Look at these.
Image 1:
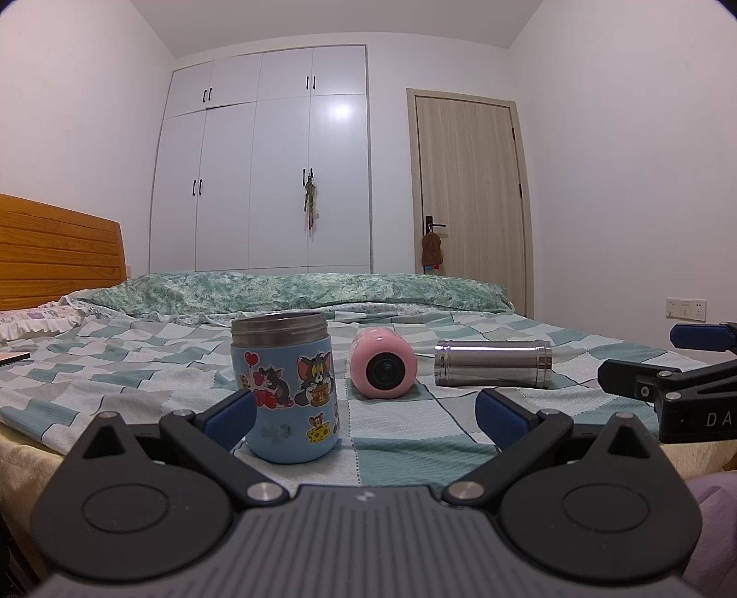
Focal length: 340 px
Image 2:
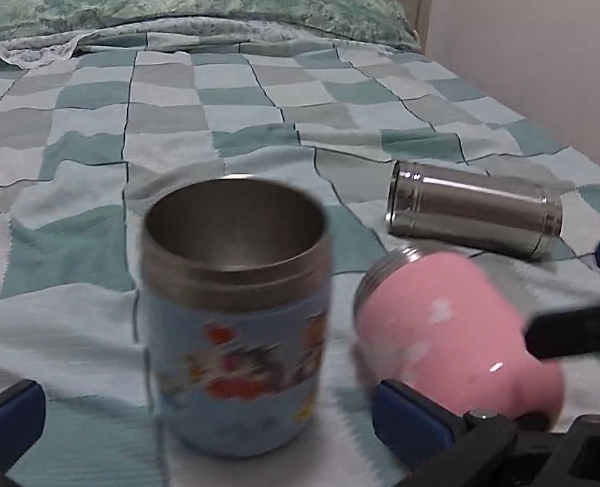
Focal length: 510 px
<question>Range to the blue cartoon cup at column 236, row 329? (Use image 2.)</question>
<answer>Approx. 0.18 m</answer>
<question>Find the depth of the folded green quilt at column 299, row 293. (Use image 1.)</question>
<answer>Approx. 1.21 m</answer>
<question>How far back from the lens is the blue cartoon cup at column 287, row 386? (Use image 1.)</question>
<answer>Approx. 0.24 m</answer>
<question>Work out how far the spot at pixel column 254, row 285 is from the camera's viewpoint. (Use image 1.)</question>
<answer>Approx. 1.30 m</answer>
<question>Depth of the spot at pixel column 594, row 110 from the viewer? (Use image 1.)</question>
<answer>Approx. 1.50 m</answer>
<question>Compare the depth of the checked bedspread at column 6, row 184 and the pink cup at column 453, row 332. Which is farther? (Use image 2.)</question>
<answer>The checked bedspread</answer>
